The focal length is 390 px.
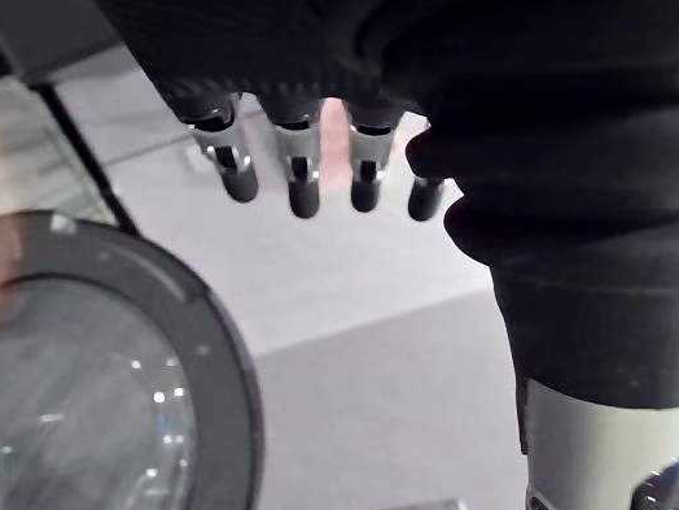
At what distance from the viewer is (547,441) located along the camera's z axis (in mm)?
78

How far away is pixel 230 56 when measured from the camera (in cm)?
7.6

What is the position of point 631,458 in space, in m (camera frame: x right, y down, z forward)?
(0.050, 0.035, 0.065)

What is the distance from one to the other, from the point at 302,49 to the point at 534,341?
65mm

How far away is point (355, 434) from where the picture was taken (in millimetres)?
1107

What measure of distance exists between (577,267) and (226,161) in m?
0.15

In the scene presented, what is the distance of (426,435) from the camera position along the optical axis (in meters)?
1.04

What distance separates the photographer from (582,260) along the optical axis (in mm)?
56

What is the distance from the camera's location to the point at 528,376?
0.08 meters

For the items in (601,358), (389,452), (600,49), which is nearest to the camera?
(600,49)

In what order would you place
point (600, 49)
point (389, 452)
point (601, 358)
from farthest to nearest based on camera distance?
point (389, 452) > point (601, 358) > point (600, 49)

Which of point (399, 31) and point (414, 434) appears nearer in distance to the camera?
point (399, 31)

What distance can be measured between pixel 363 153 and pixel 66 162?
1390mm

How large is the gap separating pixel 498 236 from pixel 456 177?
1.2 centimetres

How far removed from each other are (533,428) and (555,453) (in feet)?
0.05

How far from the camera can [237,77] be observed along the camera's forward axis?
0.08 meters

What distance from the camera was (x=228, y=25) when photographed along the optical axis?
6.8cm

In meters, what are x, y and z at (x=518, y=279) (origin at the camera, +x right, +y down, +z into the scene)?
(0.029, 0.004, 0.064)

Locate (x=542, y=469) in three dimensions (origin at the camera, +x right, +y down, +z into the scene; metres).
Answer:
(0.045, 0.048, 0.084)

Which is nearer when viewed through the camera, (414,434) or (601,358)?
(601,358)

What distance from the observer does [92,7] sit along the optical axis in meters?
0.73

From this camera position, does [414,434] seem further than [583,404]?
Yes

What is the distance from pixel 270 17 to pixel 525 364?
0.08 meters
